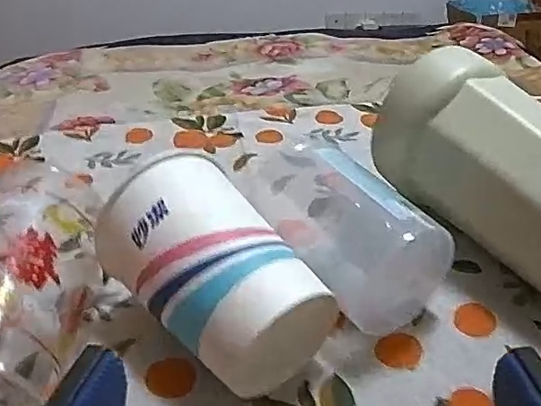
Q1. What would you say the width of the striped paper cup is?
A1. 5.4 cm

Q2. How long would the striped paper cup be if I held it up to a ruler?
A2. 10.0 cm

